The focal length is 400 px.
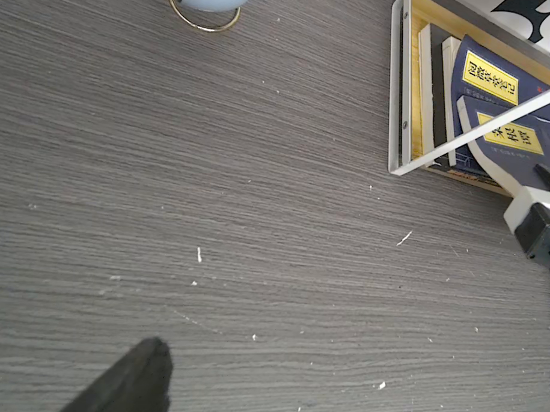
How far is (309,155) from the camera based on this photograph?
0.359 m

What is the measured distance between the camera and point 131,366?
0.085 meters

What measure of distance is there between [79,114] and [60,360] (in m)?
0.141

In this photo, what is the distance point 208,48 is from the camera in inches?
13.52

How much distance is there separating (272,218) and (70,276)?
13.3cm

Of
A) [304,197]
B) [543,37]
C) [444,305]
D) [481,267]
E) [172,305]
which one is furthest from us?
[543,37]

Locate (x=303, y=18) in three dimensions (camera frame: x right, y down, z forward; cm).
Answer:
(2.8, -17.7, 38.6)

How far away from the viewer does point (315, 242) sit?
13.57 inches

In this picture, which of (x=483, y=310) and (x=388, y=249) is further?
(x=483, y=310)

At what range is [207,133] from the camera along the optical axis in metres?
0.330

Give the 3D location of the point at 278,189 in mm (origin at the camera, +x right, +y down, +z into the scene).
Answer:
(5, -14, 342)

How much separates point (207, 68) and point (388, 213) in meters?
0.203

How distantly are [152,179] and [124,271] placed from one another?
0.192 feet

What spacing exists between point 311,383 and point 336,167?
162mm

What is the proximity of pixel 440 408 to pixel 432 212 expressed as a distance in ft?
0.532

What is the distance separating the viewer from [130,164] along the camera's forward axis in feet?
1.005

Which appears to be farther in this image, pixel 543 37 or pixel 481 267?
pixel 543 37

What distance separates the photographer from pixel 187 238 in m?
0.310

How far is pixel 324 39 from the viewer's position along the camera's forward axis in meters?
0.392

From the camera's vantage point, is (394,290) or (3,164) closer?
(3,164)

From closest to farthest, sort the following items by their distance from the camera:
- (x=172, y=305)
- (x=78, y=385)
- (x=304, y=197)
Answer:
(x=78, y=385), (x=172, y=305), (x=304, y=197)

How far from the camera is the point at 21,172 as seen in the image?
0.284 m

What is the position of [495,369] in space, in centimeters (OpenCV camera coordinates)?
(21.7, 15.0, 38.8)
